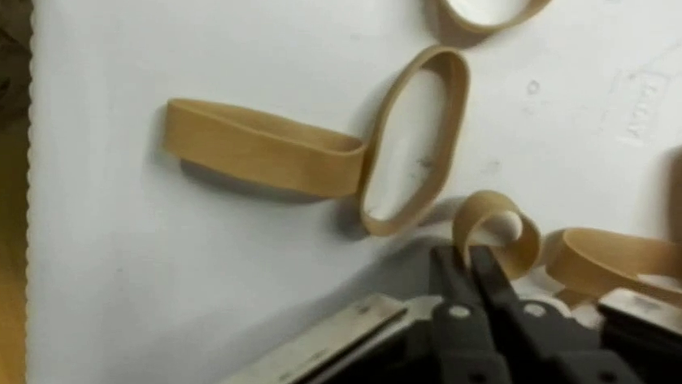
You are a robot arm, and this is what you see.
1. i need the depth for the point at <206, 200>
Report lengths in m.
~0.176 m
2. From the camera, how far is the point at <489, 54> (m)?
~0.168 m
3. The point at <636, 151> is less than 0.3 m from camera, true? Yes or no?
yes
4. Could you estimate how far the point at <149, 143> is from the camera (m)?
~0.170 m
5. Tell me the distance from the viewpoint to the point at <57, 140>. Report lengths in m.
~0.168 m
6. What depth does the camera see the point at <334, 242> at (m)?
~0.182 m
